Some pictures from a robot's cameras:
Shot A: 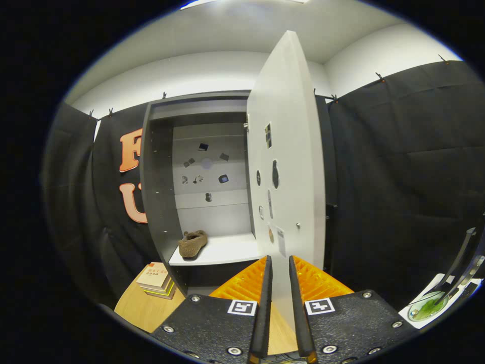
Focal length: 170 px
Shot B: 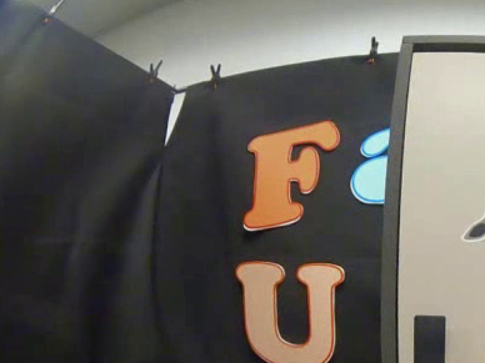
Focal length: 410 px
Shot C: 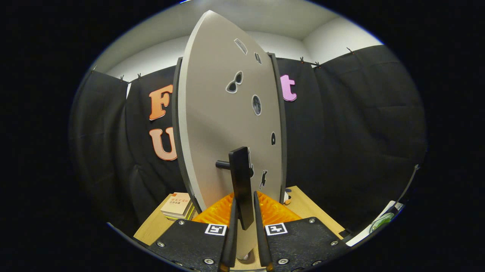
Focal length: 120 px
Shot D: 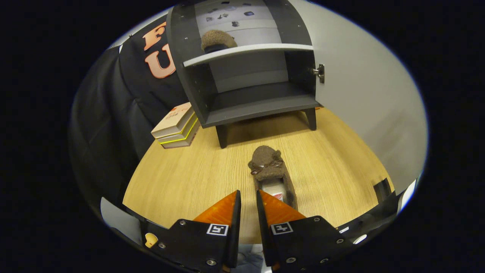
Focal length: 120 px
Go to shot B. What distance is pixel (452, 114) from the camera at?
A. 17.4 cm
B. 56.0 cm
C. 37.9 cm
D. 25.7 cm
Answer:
C.
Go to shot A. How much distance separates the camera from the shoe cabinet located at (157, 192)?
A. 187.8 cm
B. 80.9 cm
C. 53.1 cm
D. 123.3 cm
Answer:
C.
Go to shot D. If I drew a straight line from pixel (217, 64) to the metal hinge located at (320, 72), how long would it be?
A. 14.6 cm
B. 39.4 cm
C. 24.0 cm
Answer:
B.
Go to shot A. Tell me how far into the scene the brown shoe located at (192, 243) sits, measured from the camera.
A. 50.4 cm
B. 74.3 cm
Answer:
A.
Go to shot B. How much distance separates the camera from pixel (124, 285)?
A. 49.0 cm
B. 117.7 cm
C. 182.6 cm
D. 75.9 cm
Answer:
B.
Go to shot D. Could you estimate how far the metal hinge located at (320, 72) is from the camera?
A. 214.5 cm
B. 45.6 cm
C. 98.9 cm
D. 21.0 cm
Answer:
D.
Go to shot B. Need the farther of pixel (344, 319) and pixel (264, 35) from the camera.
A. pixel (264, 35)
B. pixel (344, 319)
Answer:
A.
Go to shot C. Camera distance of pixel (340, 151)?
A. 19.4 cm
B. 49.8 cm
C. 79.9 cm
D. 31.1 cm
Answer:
C.
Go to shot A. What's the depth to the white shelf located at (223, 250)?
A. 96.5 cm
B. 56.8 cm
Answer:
B.
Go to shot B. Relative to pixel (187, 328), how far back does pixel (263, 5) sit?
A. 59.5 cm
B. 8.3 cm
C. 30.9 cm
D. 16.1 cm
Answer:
A.
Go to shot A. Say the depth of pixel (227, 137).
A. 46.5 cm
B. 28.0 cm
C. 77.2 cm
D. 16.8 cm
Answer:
C.
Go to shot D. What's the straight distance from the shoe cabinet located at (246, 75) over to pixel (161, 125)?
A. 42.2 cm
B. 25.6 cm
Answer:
A.
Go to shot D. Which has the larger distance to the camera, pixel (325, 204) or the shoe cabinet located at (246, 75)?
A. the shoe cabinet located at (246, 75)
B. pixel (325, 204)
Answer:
A.
